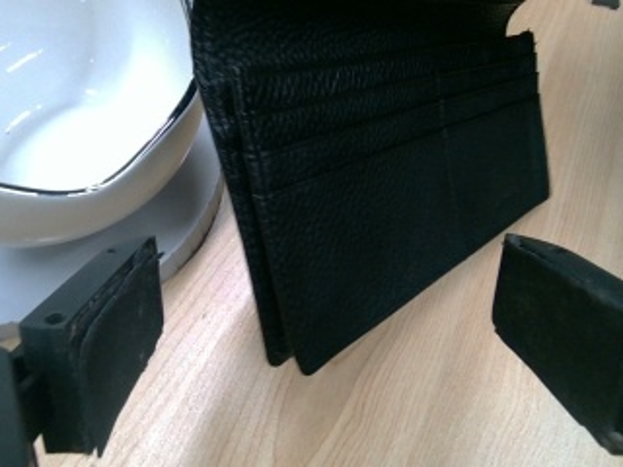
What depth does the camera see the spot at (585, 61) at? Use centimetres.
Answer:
The camera is 31.1 centimetres from the spot at (585, 61).
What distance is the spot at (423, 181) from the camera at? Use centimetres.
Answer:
The spot at (423, 181) sits about 17.6 centimetres away.
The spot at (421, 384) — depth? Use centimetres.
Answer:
18.4 centimetres.
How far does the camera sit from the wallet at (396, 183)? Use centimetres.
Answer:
Its depth is about 16.5 centimetres.
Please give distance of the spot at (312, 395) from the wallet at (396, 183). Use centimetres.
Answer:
Just about 9.3 centimetres.
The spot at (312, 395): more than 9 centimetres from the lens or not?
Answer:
yes
